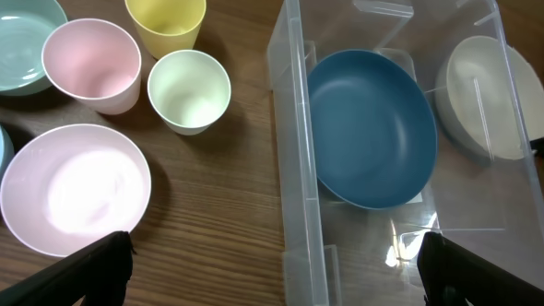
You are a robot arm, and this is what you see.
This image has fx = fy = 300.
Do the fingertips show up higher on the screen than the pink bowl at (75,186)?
no
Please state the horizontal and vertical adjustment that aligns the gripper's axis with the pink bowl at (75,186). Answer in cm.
left: 20.8 cm, down: 10.4 cm
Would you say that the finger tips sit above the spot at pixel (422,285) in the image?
yes
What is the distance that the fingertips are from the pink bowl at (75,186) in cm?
approximately 29.4 cm
